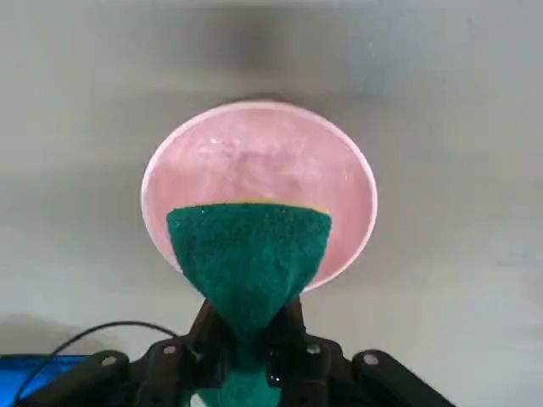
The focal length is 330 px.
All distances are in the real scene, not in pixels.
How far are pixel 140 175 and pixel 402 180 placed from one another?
0.191m

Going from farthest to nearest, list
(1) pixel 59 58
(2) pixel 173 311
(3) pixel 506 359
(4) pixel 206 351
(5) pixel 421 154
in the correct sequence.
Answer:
(3) pixel 506 359 > (2) pixel 173 311 > (5) pixel 421 154 > (1) pixel 59 58 > (4) pixel 206 351

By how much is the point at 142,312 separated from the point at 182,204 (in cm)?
16.5

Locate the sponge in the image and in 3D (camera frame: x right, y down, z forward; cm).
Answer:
(248, 253), at (-1.0, 1.8, 12.3)

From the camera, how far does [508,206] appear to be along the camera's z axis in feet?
0.838

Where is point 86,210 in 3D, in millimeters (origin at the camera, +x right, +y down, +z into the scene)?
(-146, 3, 253)

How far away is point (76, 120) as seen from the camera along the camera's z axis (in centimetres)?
21.3

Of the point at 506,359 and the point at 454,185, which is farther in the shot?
the point at 506,359

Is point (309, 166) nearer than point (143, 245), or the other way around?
point (309, 166)

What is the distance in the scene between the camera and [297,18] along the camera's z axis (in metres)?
0.182

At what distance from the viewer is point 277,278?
123 millimetres

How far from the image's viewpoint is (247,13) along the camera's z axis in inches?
7.11

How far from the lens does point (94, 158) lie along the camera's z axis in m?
0.228

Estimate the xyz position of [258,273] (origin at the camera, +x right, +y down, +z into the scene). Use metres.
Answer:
(-0.006, 0.025, 0.123)

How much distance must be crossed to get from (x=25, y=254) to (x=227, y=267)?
0.249m

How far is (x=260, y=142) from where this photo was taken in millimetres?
207

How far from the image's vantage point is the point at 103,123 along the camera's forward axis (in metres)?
0.214

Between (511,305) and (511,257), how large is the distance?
0.070 meters
